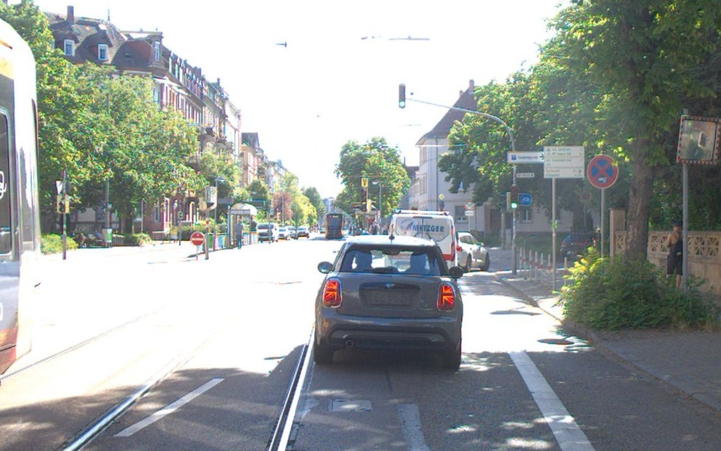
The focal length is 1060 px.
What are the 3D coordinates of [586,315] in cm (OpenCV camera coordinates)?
(383, 145, 1779)

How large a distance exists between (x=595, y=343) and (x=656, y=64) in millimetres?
4458

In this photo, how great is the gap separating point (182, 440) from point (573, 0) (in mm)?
11786

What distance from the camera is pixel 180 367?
39.4 ft

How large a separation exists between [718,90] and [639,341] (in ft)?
24.1

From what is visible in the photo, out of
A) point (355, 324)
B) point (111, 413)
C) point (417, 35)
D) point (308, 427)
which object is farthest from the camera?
point (417, 35)

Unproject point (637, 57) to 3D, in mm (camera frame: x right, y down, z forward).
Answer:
(4475, -2589, 16910)

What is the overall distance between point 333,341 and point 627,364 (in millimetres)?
4051

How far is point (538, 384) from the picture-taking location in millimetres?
10961

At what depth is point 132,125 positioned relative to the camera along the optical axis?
249ft

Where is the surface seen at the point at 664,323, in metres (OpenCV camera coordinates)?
(4.83, 1.48, 16.59)

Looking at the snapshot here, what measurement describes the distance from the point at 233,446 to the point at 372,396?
242 centimetres

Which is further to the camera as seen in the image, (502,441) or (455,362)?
(455,362)

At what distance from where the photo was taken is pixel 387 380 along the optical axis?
1093 cm

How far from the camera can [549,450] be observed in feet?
24.7

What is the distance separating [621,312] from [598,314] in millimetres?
376

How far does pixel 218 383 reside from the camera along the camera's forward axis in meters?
10.5

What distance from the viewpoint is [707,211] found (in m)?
27.4

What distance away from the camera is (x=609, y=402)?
1003 centimetres

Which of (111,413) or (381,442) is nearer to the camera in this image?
(381,442)

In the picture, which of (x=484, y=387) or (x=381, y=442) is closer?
(x=381, y=442)

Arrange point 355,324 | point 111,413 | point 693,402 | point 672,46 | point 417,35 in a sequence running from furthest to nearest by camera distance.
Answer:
point 417,35 > point 672,46 > point 355,324 > point 693,402 > point 111,413

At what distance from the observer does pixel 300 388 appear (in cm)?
1043
